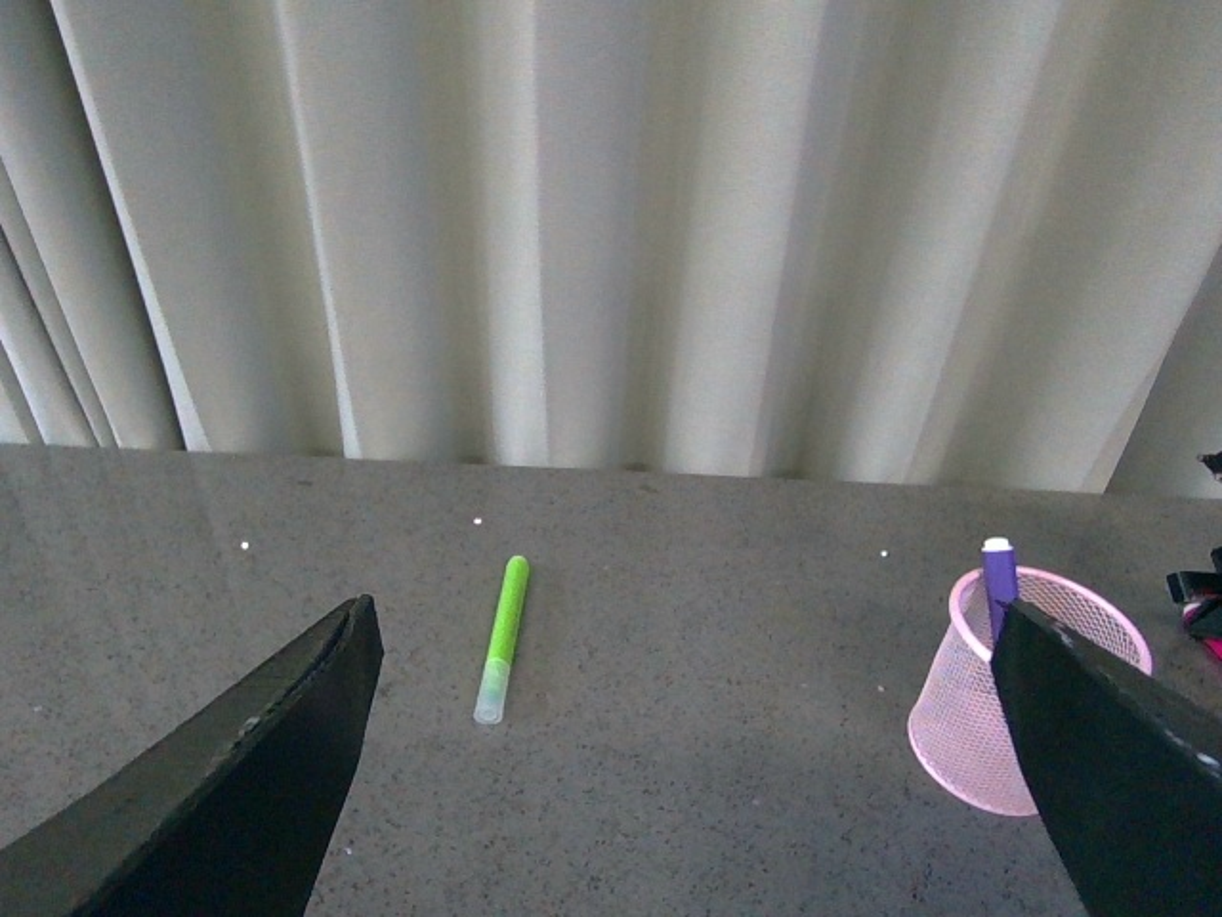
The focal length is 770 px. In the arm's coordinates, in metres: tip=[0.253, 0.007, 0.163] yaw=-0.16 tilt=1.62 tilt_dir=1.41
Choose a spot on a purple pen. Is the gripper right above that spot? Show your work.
Purple pen: at (999, 553)
Going straight down, the gripper lands: below the picture
Gap right in the picture ≈ 0.192 m
Gap up in the picture ≈ 0.238 m
Picture right, in the arm's axes = (cos(yaw), sin(yaw)) = (cos(-0.16), sin(-0.16)) = (0.987, -0.159)
Picture up, in the arm's axes = (-sin(yaw), cos(yaw)) = (0.159, 0.987)
Move = gap right × picture right + gap up × picture up = 0.192 × (0.987, -0.159) + 0.238 × (0.159, 0.987) = (0.227, 0.204) m
New position = tip + move = (0.253, 0.007) + (0.227, 0.204) = (0.480, 0.211) m
Length of the move = √(0.227² + 0.204²) = 0.305 m
Lined up (within 0.02 m)? 0.305 ≥ 0.02, so no
